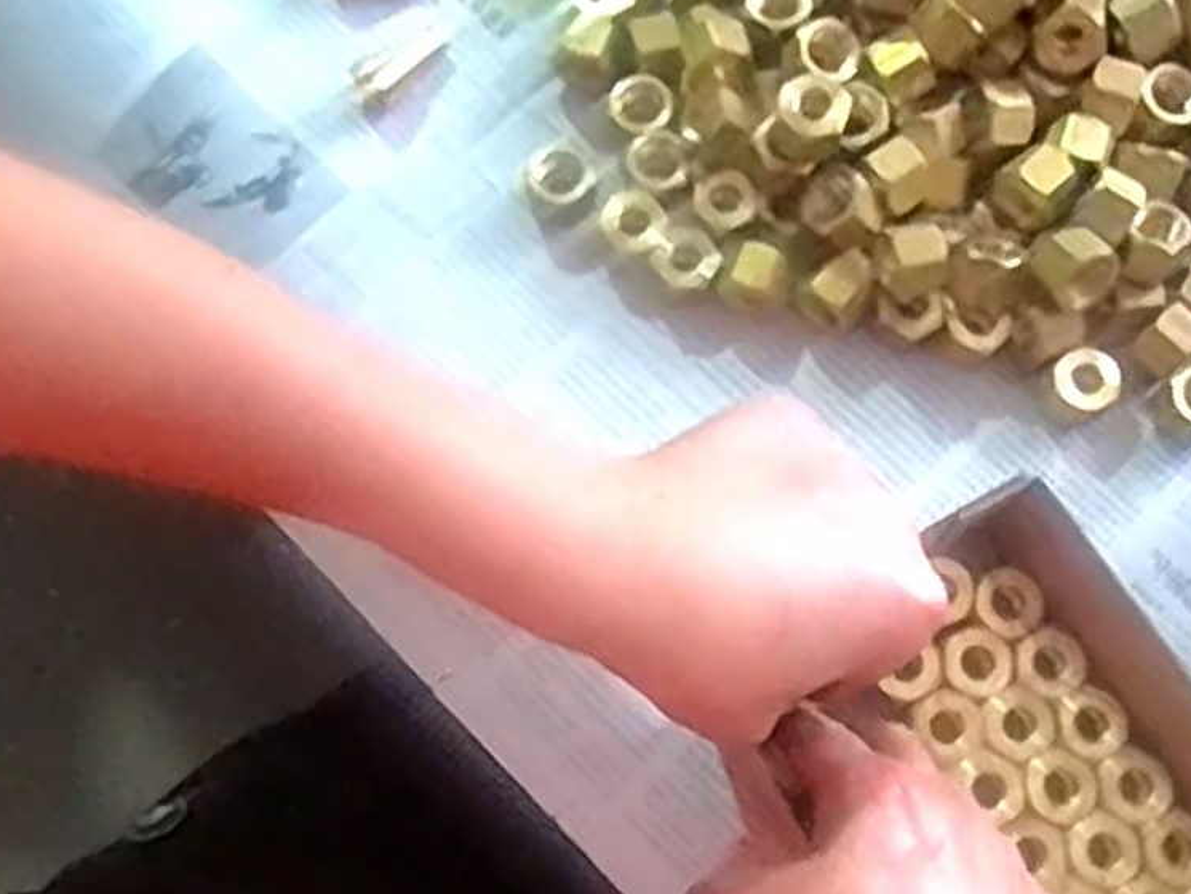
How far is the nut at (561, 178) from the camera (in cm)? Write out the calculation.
Opposite edges: (523, 176), (599, 176)
Physical span ≈ 2.7 cm
Apparent span = 599 - 523 = 76 px
Focal length ≈ 1260 px
Depth = focal length * physical span / apparent span = 1260 * 2.7 / 76 = 44.8 cm
